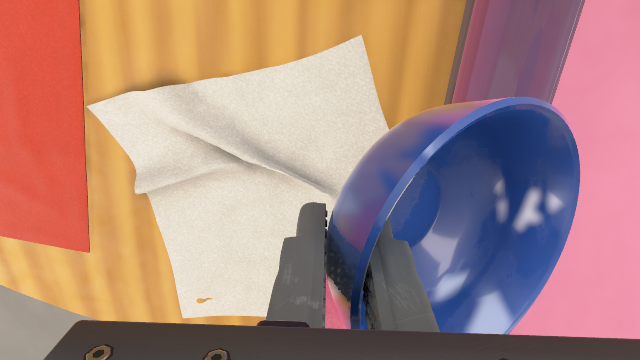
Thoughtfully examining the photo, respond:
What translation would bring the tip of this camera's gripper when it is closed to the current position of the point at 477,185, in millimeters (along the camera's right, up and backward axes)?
(66, 16, -21)

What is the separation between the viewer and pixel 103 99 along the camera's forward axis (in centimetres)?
31.5

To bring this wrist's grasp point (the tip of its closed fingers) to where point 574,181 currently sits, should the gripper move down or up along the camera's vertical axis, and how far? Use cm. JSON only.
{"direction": "up", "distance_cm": 1.8}

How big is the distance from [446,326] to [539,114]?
0.101 m

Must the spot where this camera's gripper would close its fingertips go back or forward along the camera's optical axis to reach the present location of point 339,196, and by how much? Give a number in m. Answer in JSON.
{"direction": "back", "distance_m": 0.028}

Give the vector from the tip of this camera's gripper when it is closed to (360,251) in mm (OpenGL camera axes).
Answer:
(2, -2, 53)

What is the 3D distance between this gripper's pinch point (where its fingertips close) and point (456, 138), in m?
0.061

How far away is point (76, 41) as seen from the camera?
297 millimetres

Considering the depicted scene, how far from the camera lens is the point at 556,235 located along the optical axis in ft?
0.556

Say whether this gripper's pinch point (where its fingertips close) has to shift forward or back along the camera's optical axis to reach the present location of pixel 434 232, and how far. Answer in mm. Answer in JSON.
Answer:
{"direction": "forward", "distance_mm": 27}

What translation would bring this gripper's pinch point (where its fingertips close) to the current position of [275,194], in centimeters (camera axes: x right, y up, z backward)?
(-4.9, 0.6, -17.8)

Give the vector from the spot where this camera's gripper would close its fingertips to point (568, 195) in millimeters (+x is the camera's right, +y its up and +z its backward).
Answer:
(95, 12, 2)

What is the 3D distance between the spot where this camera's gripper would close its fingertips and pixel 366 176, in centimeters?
4.5

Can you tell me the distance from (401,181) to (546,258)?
10.9 centimetres

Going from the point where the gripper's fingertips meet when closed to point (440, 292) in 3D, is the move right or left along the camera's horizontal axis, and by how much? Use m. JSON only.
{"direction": "right", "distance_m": 0.049}

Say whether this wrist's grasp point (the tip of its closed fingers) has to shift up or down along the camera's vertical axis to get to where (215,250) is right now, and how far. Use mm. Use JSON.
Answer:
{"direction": "down", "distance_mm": 48}

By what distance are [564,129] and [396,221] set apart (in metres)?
0.075

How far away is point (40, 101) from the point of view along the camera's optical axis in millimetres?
316

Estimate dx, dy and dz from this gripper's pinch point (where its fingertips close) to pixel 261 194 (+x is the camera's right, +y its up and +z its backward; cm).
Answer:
(-6.1, 0.6, -17.8)

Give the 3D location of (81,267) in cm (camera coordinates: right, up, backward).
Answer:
(-23.5, -8.6, -37.8)
